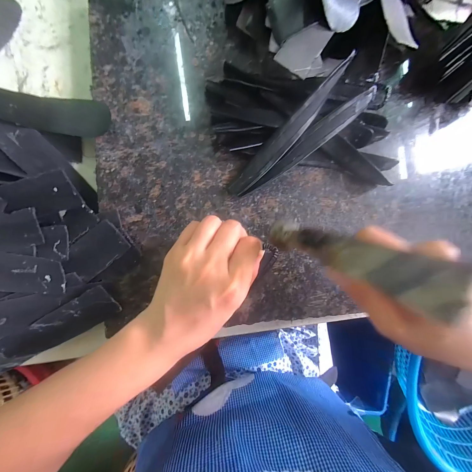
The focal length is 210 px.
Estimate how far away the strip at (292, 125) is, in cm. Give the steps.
Endpoints: (353, 56), (228, 189)
Actual span ~ 18.9 cm
Span in pixels = sqrt((353 - 228)**2 + (189 - 56)**2) = 183 px
Depth = focal length * actual span / span in pixels = 210 * 18.9 / 183 = 21.7 cm
